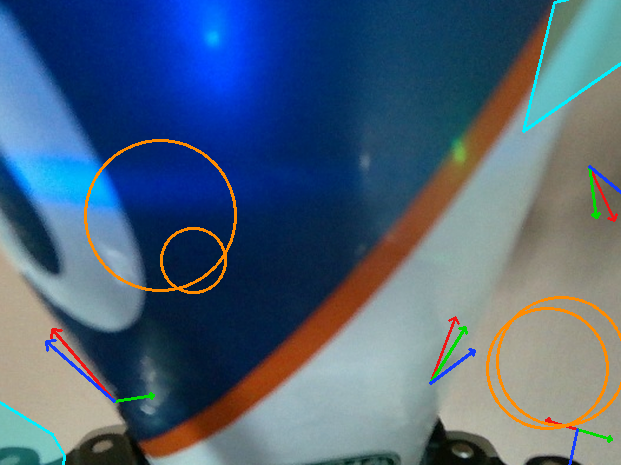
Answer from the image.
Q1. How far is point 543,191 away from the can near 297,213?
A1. 7.5cm

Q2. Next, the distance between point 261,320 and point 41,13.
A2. 9.9cm

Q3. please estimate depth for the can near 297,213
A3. 12.8cm

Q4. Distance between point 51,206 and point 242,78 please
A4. 7.4cm

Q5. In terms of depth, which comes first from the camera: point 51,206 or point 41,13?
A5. Point 41,13

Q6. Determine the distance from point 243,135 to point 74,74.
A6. 4.9cm

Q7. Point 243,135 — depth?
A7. 12.6cm

